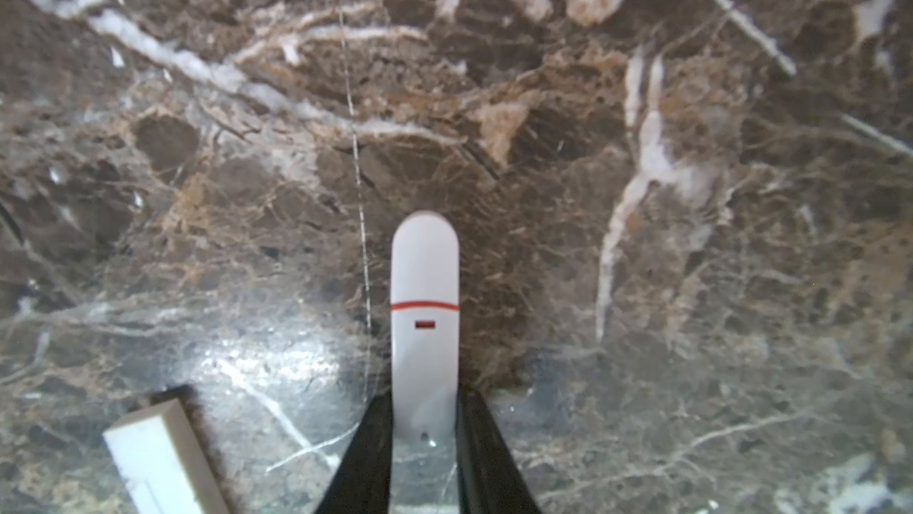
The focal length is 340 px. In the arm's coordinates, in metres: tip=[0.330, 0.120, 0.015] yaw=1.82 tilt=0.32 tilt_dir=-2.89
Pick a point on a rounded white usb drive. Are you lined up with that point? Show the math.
Rounded white usb drive: pixel (425, 313)
Going straight down, the gripper lands at: (427, 412)
Gap right in the image ≈ 0.000 m
Gap up in the image ≈ 0.029 m
Image right, in the arm's axes = (cos(yaw), sin(yaw)) = (cos(1.82), sin(1.82)) = (-0.247, 0.969)
Image up, in the arm's axes = (-sin(yaw), cos(yaw)) = (-0.969, -0.247)
Move = gap right × image right + gap up × image up = 0.000 × (-0.247, 0.969) + 0.029 × (-0.969, -0.247) = (-0.028, -0.007) m
Goal = tip + move = (0.330, 0.120) + (-0.028, -0.007) = (0.302, 0.113) m
Length of the move = √((-0.028)² + (-0.007)²) = 0.029 m
Lined up (within 0.02 m)? 0.029 ≥ 0.02, so no
